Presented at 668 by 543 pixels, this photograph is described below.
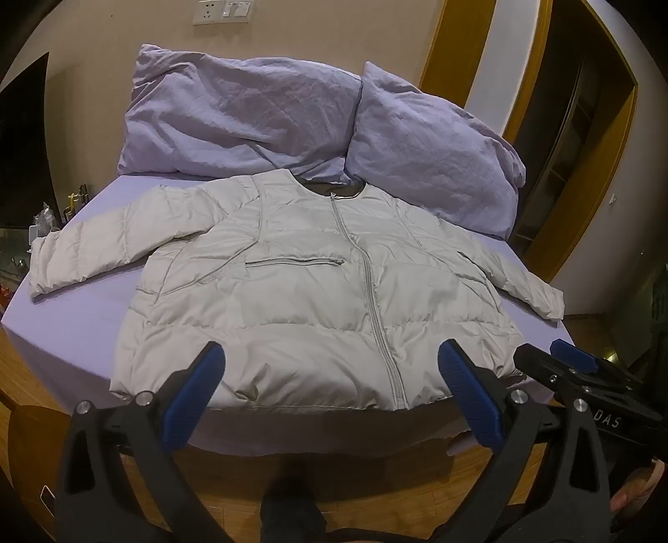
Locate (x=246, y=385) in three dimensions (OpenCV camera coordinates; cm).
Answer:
(-6.9, 9.0, 18.3)

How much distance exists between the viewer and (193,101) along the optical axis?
0.445m

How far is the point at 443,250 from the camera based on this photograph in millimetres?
461

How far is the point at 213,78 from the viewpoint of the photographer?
435mm

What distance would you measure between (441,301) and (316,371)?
222mm

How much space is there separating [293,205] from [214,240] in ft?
0.631

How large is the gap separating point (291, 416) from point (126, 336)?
0.614ft

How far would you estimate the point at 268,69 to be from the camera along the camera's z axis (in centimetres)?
44.0

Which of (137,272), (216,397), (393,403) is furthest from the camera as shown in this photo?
(137,272)

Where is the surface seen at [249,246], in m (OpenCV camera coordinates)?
(-0.113, -0.036, 0.339)

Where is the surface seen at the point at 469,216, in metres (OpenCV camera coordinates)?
(0.392, -0.160, 0.647)

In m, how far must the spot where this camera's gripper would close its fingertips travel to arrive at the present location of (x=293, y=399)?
0.104

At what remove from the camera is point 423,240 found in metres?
0.484

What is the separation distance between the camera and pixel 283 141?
1.792 feet

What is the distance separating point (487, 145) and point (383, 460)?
115.9cm

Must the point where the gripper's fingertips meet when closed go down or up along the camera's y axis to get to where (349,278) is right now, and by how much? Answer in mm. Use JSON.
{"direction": "up", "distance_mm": 28}

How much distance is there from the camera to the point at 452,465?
0.787 metres

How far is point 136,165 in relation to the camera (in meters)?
0.488

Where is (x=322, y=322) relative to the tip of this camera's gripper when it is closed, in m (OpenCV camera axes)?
(-0.010, 0.020, 0.147)

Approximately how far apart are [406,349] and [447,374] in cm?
17.7

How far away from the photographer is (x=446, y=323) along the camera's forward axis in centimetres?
31.4

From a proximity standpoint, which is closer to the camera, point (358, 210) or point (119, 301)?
point (119, 301)

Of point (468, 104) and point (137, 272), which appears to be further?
point (468, 104)

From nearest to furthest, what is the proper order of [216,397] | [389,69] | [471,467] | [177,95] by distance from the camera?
[216,397] → [177,95] → [389,69] → [471,467]

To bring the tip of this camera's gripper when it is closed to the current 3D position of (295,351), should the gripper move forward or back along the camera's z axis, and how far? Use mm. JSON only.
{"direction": "forward", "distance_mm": 87}

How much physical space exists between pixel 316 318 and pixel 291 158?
1.468ft

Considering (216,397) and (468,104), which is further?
(468,104)
